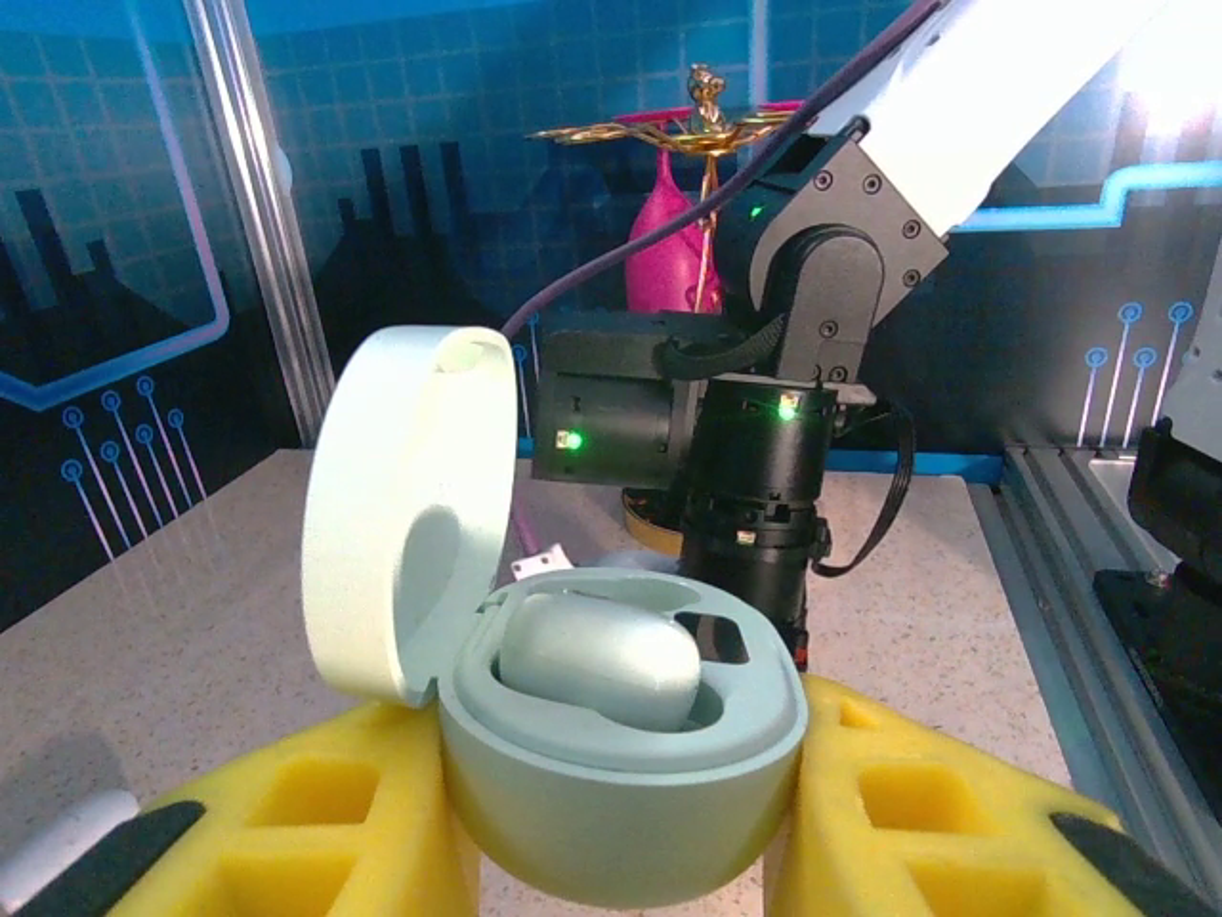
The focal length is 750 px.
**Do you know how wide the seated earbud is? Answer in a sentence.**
The width of the seated earbud is 1.2 cm.

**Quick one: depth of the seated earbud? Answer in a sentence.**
The range from the camera to the seated earbud is 7.7 cm.

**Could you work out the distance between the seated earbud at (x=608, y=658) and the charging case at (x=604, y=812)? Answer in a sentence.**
The vector from the seated earbud at (x=608, y=658) to the charging case at (x=604, y=812) has a length of 1.5 cm.

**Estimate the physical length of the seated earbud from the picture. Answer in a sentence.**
Based on the photo, the length of the seated earbud is estimated at 2.1 cm.

